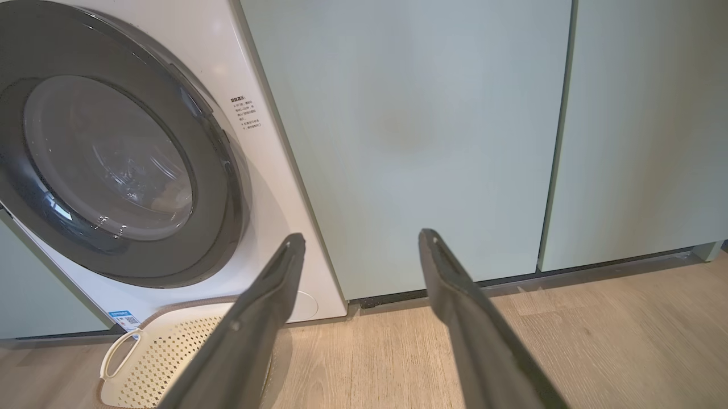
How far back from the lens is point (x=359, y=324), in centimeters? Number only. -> 66.0
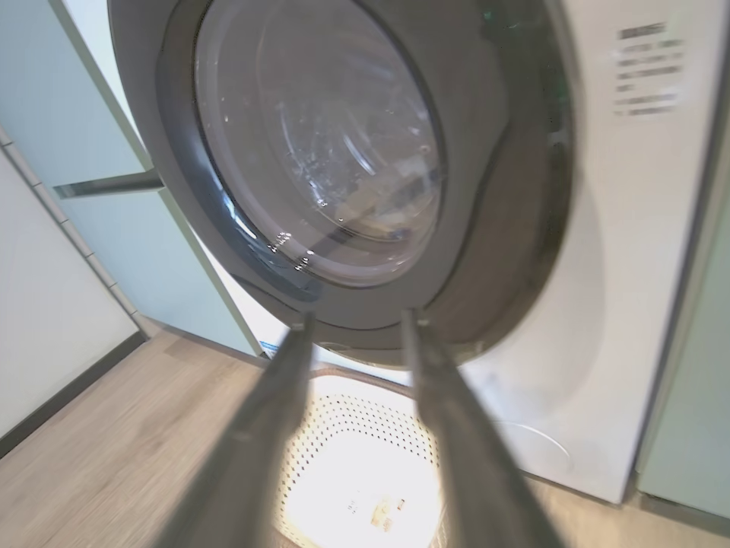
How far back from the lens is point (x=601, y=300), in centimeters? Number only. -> 29.1
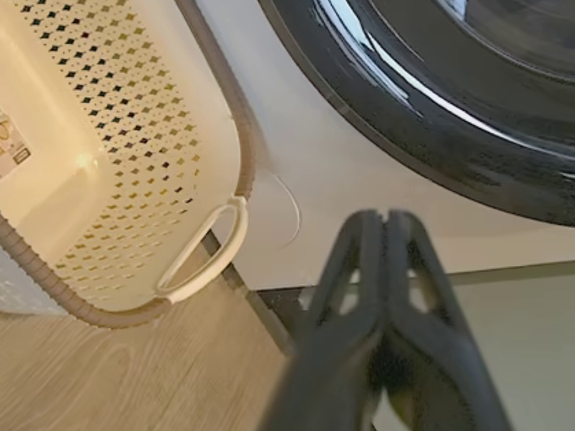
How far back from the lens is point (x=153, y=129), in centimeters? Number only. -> 58.7
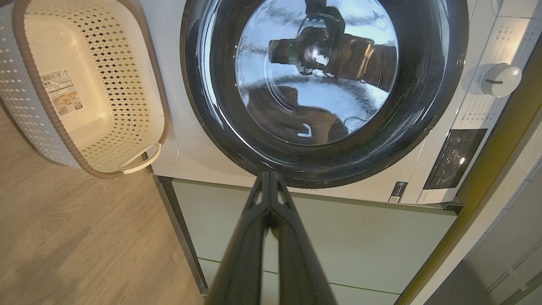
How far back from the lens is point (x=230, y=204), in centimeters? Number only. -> 62.3
